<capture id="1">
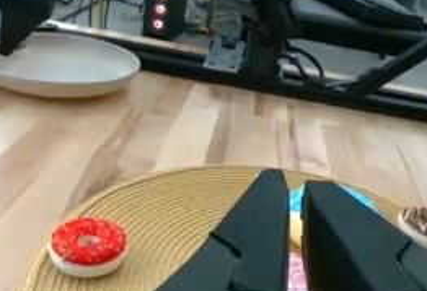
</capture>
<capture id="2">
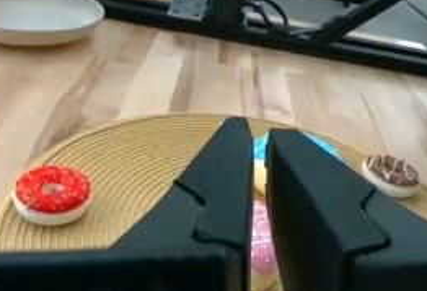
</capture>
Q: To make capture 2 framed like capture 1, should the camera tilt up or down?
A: Up.
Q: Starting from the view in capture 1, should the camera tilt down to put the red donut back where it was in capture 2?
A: Yes.
